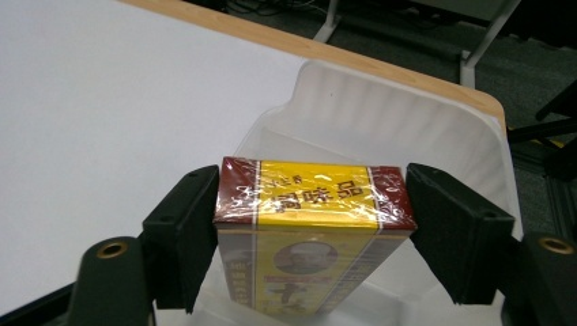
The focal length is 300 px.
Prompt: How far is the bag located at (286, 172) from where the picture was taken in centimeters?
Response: not in the image

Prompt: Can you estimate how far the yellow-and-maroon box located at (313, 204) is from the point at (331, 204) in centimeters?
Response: 0.5

